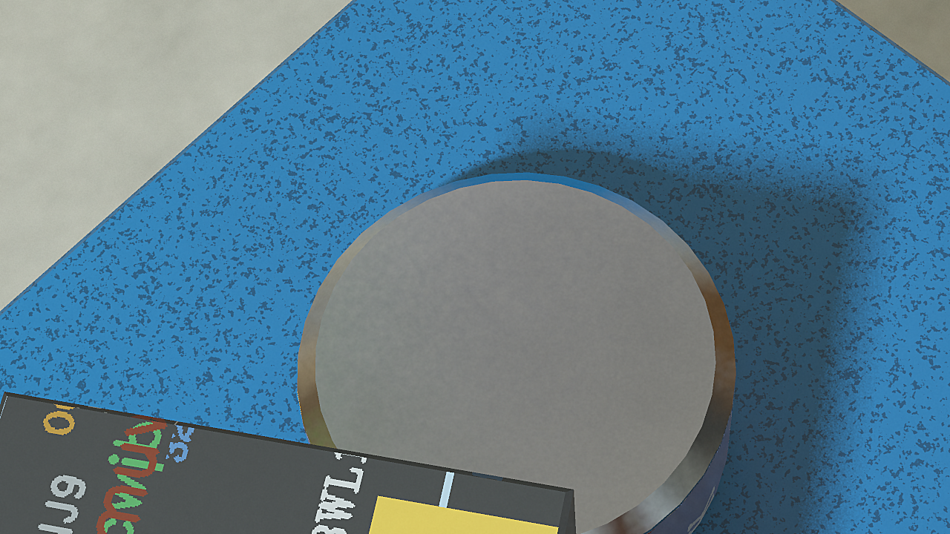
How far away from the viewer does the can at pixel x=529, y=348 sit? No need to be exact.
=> Roughly 0.43 m.
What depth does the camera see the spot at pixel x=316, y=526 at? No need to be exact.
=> Around 0.25 m.
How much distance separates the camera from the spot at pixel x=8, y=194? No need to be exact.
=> 1.50 m from the camera.
